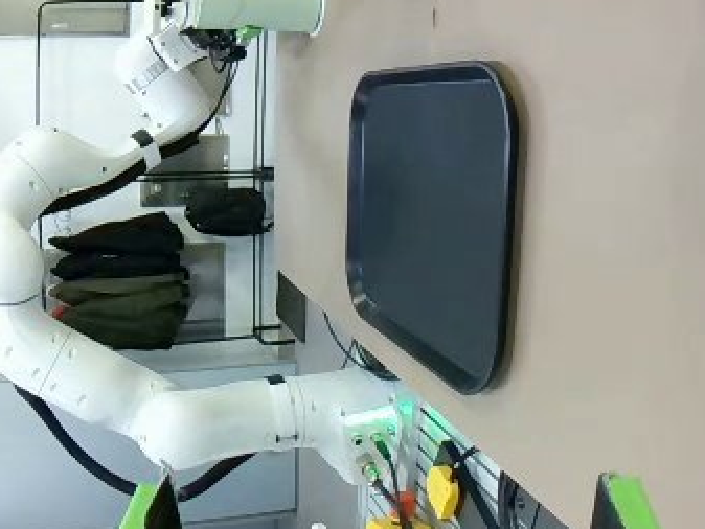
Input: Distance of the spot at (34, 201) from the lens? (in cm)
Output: Seen from the camera, the spot at (34, 201) lies at a depth of 108.1cm.
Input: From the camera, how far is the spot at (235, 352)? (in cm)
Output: Along the camera's viewing axis, the spot at (235, 352) is 455.6cm out.
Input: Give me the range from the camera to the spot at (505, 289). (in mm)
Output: The spot at (505, 289) lies at roughly 549mm from the camera.
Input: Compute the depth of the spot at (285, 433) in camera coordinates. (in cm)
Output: The spot at (285, 433) is at a depth of 107.5cm.
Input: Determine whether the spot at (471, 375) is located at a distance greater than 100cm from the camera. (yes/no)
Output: no
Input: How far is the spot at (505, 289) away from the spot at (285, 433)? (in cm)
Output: The 3D distance between the spot at (505, 289) and the spot at (285, 433) comes to 60.9cm.
